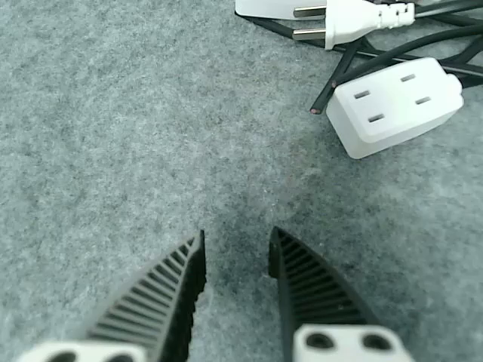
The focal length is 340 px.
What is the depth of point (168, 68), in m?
0.186
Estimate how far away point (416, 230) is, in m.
0.147
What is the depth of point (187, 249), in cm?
11.5
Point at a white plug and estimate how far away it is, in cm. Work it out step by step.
Location: (381, 109)
Edge pixels: (334, 128), (457, 80)
Span in the image = √((457 − 334)² + (128 − 80)²) = 132 px
Actual span ≈ 5.5 cm
Depth = focal length × actual span ÷ span in the image = 340 × 5.5 ÷ 132 = 14.2 cm
